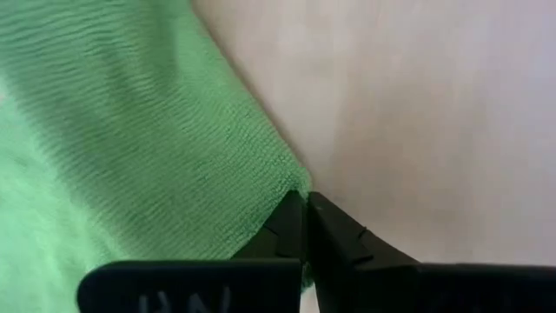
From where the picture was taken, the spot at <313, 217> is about 9 centimetres away.
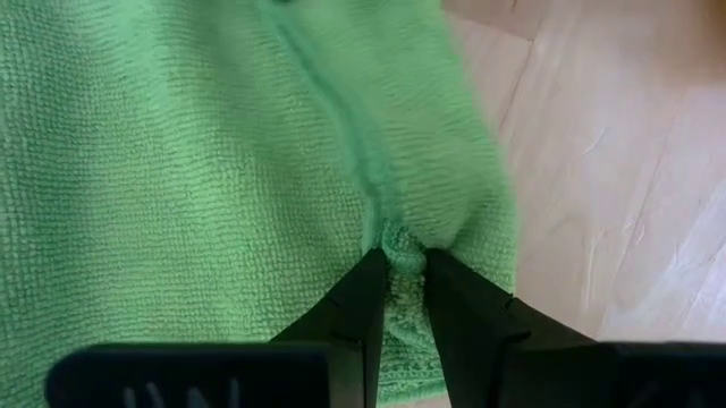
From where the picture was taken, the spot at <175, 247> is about 11 centimetres away.
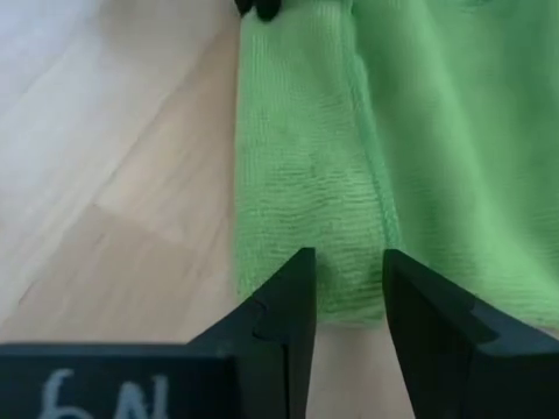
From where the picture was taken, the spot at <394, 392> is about 10 centimetres away.
